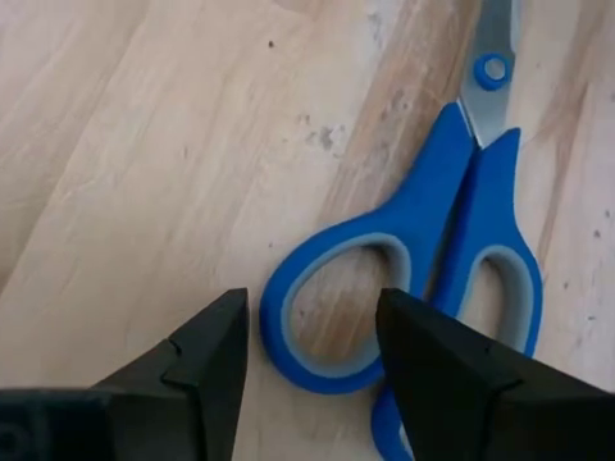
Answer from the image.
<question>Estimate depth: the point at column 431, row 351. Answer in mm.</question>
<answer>Approximately 78 mm</answer>
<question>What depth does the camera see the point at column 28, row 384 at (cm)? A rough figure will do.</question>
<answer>Approximately 9 cm</answer>
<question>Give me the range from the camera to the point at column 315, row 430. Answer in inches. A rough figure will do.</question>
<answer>Approximately 4 in</answer>
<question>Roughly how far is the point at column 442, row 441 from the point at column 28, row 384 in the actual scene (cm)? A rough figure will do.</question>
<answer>Approximately 9 cm</answer>
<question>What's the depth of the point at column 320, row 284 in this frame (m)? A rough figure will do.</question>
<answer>Approximately 0.11 m</answer>
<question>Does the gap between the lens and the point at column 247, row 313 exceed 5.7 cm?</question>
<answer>Yes</answer>
